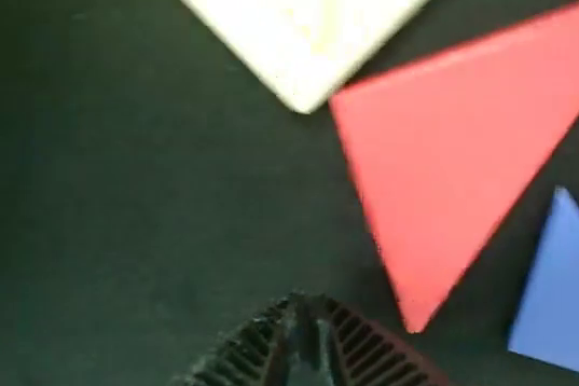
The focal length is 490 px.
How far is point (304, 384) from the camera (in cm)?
15.4
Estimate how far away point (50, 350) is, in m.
0.152
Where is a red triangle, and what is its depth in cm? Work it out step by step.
Pixel: (474, 153)
Opposite edges: (405, 66), (542, 165)
Span in the image = √((542 − 405)² + (165 − 66)²) = 169 px
True span ≈ 4.1 cm
Depth = focal length × true span / span in the image = 490 × 4.1 / 169 = 11.9 cm
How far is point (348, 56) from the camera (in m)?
0.106
